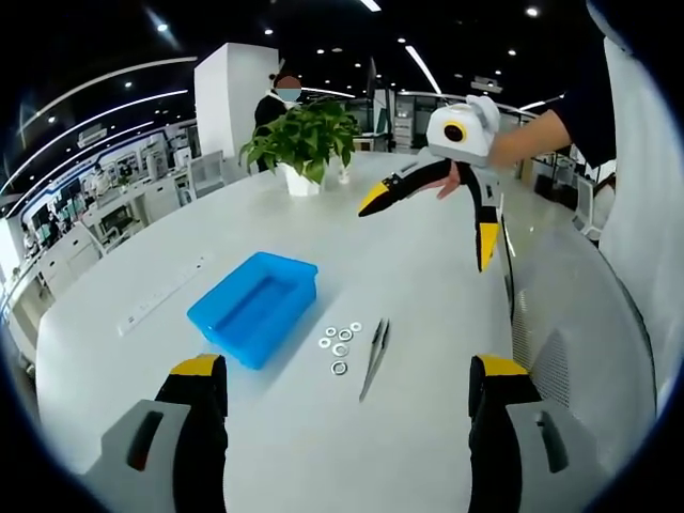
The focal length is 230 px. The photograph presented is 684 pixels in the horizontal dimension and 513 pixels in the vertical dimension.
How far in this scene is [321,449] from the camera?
0.157m

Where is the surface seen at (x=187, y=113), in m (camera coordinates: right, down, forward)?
(-3.747, -3.400, 3.509)

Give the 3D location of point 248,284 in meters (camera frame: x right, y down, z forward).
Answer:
(-0.160, 0.044, 0.343)

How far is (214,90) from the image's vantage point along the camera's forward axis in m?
2.120

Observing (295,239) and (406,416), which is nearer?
(406,416)

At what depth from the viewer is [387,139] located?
184.5 centimetres

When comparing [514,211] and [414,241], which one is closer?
[414,241]

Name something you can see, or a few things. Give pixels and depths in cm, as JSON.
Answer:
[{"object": "washers", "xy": [339, 347], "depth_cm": 26.4}]

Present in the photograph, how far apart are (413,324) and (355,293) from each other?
102mm

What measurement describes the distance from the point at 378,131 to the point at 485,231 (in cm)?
191.8

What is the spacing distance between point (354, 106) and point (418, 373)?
240.19 inches

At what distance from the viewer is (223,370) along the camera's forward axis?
9.2 cm

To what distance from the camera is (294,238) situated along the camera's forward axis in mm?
503

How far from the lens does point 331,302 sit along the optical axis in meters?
0.332

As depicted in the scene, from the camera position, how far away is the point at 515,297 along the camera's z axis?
1.008ft

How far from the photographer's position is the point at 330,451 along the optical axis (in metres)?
0.155

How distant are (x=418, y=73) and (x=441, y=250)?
550.0cm

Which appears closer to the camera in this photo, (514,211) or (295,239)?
(295,239)
